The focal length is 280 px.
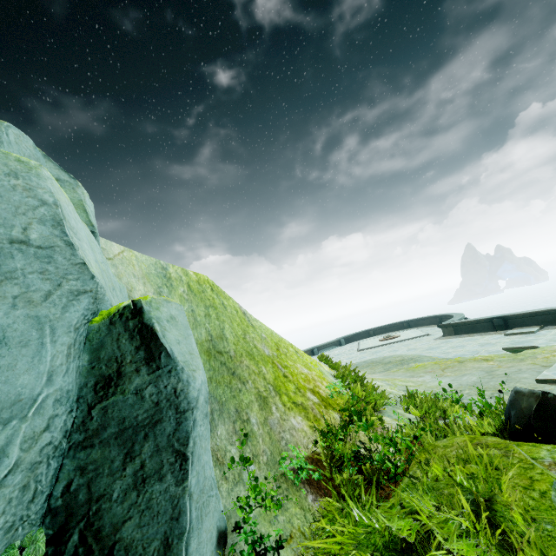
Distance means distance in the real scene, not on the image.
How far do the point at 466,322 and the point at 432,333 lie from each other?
4.47m

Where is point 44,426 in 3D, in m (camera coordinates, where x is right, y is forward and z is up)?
(-1.93, 2.30, -1.23)

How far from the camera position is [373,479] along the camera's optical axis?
11.0ft

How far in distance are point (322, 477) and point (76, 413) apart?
3056 mm

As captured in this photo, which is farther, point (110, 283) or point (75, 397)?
point (110, 283)

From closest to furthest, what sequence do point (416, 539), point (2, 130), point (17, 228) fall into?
point (416, 539) → point (17, 228) → point (2, 130)

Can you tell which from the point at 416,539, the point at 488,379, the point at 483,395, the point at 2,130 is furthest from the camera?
the point at 488,379

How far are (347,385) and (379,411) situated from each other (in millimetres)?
801

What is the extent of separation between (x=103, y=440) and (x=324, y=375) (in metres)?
4.62

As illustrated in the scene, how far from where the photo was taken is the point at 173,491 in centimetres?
255

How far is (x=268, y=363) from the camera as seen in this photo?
17.6ft

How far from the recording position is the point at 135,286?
5.09 meters

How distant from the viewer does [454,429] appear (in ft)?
13.0

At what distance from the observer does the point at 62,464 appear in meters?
2.41

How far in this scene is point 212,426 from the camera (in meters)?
4.05

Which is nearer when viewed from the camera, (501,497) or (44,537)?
(501,497)

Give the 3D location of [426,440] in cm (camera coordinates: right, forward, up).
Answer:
(227, 426, -248)

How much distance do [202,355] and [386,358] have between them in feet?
42.3

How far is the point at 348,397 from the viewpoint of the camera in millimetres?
5531

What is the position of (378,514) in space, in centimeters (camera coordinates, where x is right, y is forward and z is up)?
(65, 179, -152)

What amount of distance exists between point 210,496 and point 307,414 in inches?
85.2

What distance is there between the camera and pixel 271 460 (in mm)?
3877

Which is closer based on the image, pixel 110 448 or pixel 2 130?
pixel 110 448
